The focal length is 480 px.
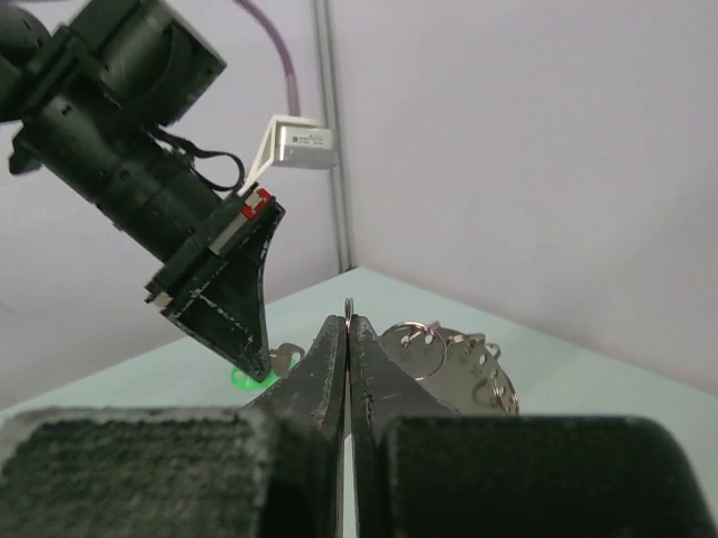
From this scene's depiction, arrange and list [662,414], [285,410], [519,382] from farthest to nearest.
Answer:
[519,382], [662,414], [285,410]

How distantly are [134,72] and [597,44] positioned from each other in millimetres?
518

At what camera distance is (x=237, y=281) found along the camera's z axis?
30.8cm

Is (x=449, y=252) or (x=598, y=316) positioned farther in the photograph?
(x=449, y=252)

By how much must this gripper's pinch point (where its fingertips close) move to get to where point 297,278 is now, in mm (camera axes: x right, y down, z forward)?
(-123, 2, 851)

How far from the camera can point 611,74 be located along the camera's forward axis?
553mm

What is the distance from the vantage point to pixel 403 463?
0.107 ft

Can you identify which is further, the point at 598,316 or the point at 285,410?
the point at 598,316

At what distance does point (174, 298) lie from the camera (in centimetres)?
28.4

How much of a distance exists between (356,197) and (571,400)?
562 millimetres

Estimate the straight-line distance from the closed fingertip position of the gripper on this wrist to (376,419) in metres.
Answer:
0.077

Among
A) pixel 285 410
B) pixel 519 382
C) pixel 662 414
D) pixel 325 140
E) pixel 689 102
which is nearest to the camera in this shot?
pixel 285 410

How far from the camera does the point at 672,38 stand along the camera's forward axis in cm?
49.9

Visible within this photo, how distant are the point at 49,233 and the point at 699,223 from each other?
84.0 centimetres

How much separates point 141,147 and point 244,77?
0.607m

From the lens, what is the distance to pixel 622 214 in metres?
0.591

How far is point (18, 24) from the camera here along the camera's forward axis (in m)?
0.258

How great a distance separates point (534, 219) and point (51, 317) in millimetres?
731

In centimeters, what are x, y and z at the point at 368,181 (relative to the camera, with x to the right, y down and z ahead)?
(1.8, -16.9, 92.9)

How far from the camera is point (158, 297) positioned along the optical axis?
27.0 centimetres

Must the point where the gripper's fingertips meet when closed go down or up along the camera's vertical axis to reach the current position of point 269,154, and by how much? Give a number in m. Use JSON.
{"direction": "up", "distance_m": 0.087}

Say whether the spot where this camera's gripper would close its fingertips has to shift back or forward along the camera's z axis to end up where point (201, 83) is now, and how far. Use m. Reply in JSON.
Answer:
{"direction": "forward", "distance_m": 0.120}

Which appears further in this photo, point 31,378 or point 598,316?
point 31,378

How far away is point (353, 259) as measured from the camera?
104.3 cm

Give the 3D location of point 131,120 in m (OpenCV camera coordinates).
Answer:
(-0.127, -0.083, 0.267)

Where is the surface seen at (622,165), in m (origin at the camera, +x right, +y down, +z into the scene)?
(0.312, -0.123, 0.574)

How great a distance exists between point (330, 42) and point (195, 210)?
2.367 feet
